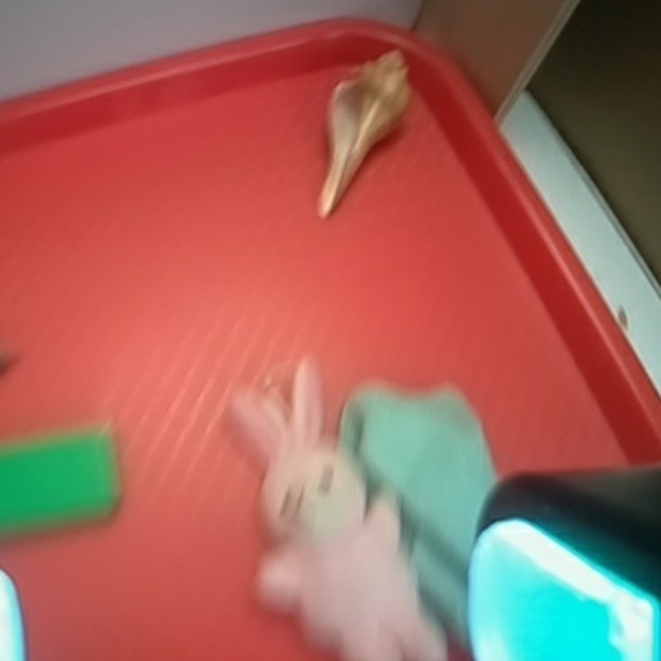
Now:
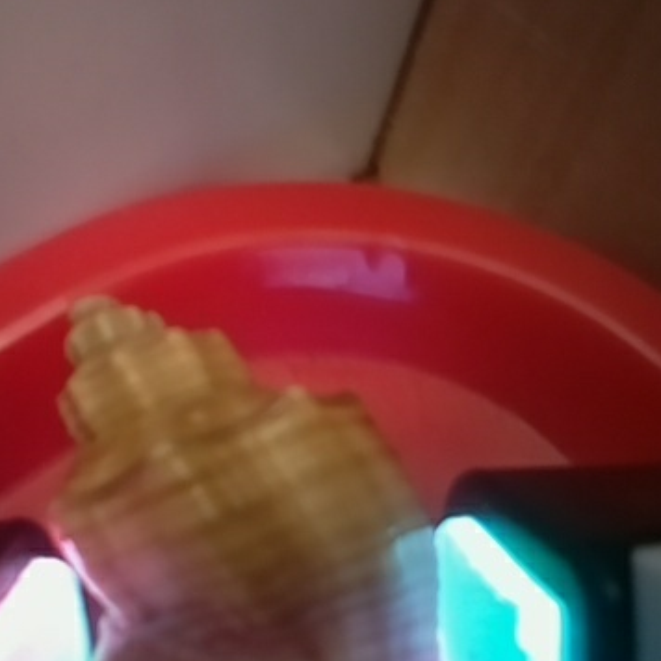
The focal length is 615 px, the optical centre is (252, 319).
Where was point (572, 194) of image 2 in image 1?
[453, 44]
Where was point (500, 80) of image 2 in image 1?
[443, 12]
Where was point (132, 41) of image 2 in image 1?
out of view
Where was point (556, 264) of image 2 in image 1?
[442, 60]
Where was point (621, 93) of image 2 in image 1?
[461, 19]
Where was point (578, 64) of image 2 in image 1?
[455, 11]
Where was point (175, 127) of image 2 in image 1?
[363, 5]
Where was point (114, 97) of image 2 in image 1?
out of view
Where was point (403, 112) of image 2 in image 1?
[424, 17]
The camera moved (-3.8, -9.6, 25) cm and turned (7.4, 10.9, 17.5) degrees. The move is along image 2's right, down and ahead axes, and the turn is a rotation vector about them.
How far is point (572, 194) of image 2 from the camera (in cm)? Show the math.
Match in image 1: (453, 44)
Lens distortion: too large to triangulate
Estimated depth ≈ 7.4 cm
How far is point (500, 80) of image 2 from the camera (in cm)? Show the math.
Match in image 1: (443, 12)
Lens distortion: too large to triangulate
Estimated depth ≈ 7.3 cm
